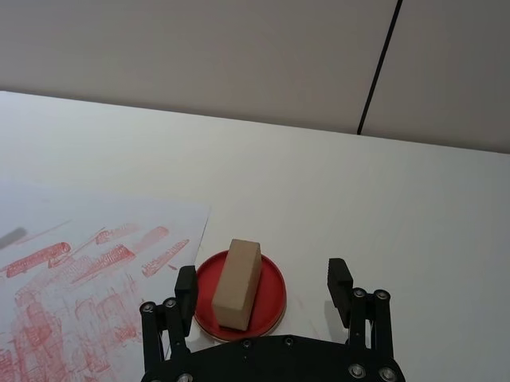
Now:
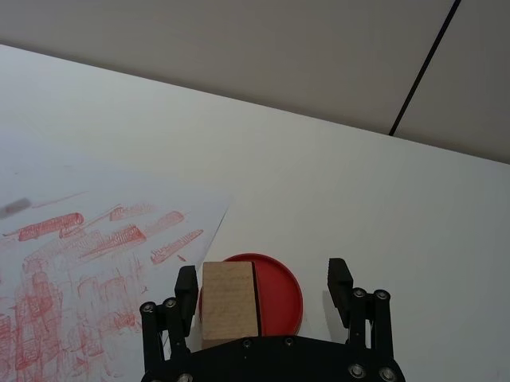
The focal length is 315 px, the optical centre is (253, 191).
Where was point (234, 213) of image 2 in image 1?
[216, 220]
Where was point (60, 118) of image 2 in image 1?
[32, 156]
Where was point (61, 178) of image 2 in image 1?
[42, 212]
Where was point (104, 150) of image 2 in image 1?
[81, 179]
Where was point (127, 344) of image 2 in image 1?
[132, 354]
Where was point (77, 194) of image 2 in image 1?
[60, 224]
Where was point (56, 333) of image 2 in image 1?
[60, 356]
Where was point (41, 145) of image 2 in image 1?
[15, 183]
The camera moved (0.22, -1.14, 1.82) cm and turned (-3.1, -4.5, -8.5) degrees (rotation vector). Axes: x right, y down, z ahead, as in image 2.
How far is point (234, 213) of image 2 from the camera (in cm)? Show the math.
Match in image 1: (216, 220)
Lens distortion: small
With the camera's turn undone = (216, 220) rotated by (3.1, 4.5, 8.5) degrees = (238, 199)
Shift in y = 199 − 213 = -14 px
Pixels from centre = 199 − 191 = 8 px
Depth = (focal length × move down − pixels from centre × move ahead) / shift = (315 × (-1.14) − 8 × 1.82) / (-14) = (-359.1 − 14.56) / (-14) = -373.66 / (-14) = 26.7 cm
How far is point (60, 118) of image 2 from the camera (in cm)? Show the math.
Match in image 1: (32, 156)
Lens distortion: small
With the camera's turn undone = (32, 156) rotated by (3.1, 4.5, 8.5) degrees = (73, 111)
Shift in x = 73 − 60 = 13 px
Pixels from centre = 73 − 253 = -180 px
Depth = (focal length × move right − pixels from centre × move ahead) / shift = (315 × 0.22 − (-180) × 1.82) / 13 = (69.3 − (-327.6)) / 13 = 396.9 / 13 = 30.5 cm
